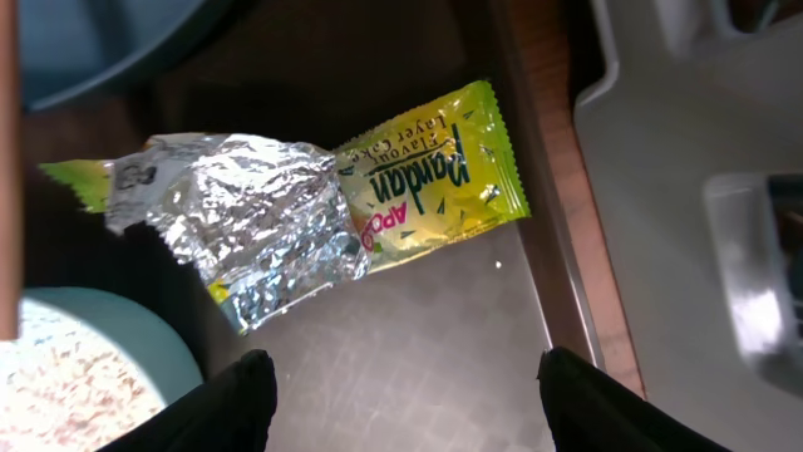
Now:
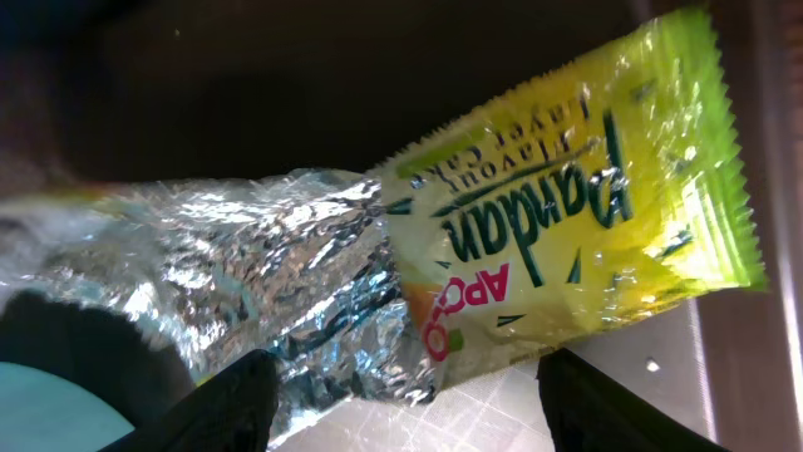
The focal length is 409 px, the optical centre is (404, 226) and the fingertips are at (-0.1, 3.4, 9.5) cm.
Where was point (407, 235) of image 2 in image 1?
[350, 187]
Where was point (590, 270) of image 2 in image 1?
[449, 207]
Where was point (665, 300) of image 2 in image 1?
[488, 223]
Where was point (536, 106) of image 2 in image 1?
[419, 120]
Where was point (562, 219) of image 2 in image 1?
[434, 180]
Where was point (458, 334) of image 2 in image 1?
[379, 245]
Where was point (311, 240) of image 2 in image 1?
[290, 194]
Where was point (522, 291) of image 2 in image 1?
[414, 217]
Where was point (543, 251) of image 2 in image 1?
[425, 196]
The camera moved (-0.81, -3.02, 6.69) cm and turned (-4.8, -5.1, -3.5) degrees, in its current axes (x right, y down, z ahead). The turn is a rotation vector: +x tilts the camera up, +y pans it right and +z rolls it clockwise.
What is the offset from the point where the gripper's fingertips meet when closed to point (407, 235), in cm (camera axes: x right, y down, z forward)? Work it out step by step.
Same point in image 1: (350, 187)
Lens distortion: small
Without the rotation = (350, 187) rotated by (4.8, 5.1, 3.5) degrees = (390, 150)
Disparity in y = 150 - 235 = -85 px
Pixels from centre = 150 - 226 = -76 px
Depth = (focal length * move down - pixels from centre * move ahead) / disparity = (409 * (-3.02) - (-76) * 6.69) / (-85) = (-1235.18 - (-508.44)) / (-85) = -726.74 / (-85) = 8.5 cm
Right of the camera = (x - centre x) * depth / focal length = (407 - 404) * 8.5 / 409 = 0.1 cm
Down from the camera = (y - centre y) * depth / focal length = (235 - 226) * 8.5 / 409 = 0.2 cm
From the fingertips = (right, down, depth) - fingertips = (0.1, 0.2, 8.5) - (-0.1, 3.4, 9.5) = (0.2, -3.2, -1.0) cm
Would closing now pinch that exact spot? no
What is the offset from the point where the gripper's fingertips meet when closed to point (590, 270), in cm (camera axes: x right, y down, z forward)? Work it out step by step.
Same point in image 1: (449, 207)
Lens distortion: small
Without the rotation = (449, 207) rotated by (4.8, 5.1, 3.5) degrees = (489, 176)
Disparity in x = 489 - 590 = -101 px
Pixels from centre = 489 - 404 = 85 px
Depth = (focal length * move right - pixels from centre * move ahead) / disparity = (409 * (-0.81) - 85 * 6.69) / (-101) = (-331.29 - 568.65) / (-101) = -899.94 / (-101) = 8.9 cm
Right of the camera = (x - centre x) * depth / focal length = (590 - 404) * 8.9 / 409 = 4.0 cm
Down from the camera = (y - centre y) * depth / focal length = (270 - 226) * 8.9 / 409 = 1.0 cm
From the fingertips = (right, down, depth) - fingertips = (4.0, 1.0, 8.9) - (-0.1, 3.4, 9.5) = (4.1, -2.4, -0.6) cm
Would closing now pinch that exact spot? no
